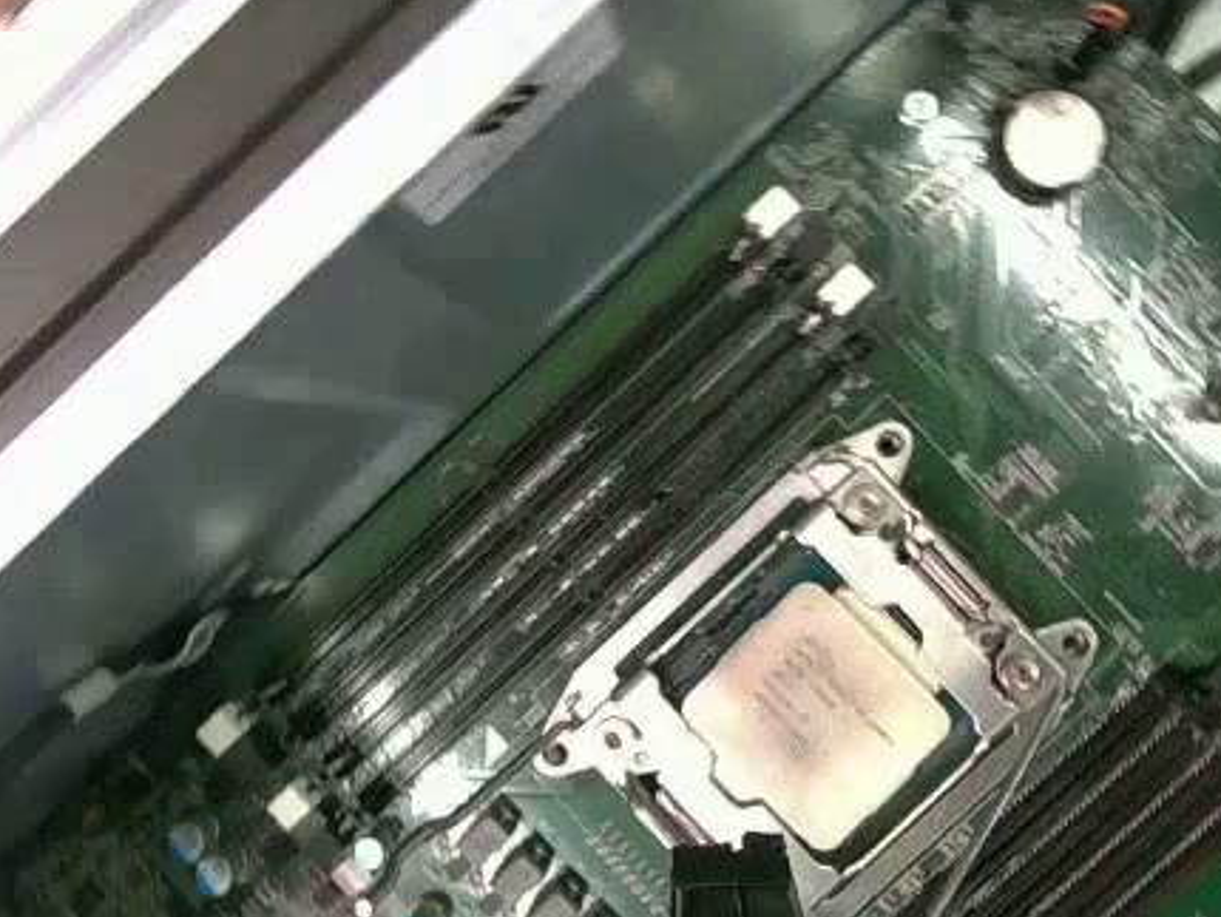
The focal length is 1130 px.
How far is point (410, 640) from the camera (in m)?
0.233
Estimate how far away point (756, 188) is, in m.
0.233
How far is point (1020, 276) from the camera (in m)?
0.232
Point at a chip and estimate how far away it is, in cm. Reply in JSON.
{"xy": [816, 716], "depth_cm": 22.6}
